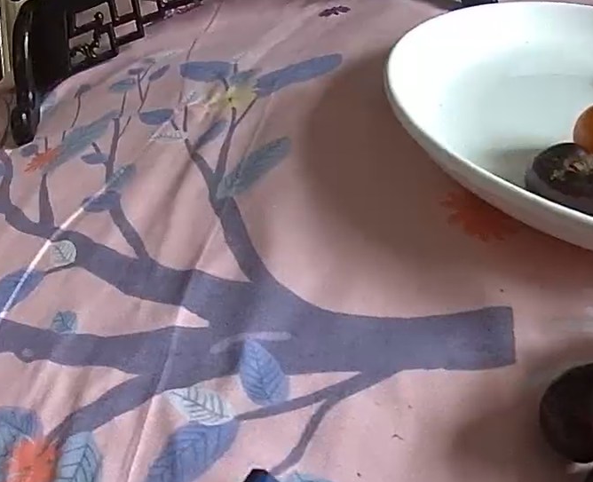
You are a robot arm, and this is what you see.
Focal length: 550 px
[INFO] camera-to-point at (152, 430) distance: 17.2 centimeters
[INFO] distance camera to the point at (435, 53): 29.0 centimeters
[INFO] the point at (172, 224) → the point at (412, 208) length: 10.9 centimeters
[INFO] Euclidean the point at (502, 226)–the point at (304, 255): 8.0 centimeters
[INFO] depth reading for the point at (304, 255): 21.7 centimeters
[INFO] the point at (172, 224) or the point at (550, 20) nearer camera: the point at (172, 224)
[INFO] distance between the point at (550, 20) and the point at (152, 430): 33.4 centimeters
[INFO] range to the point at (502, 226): 20.7 centimeters
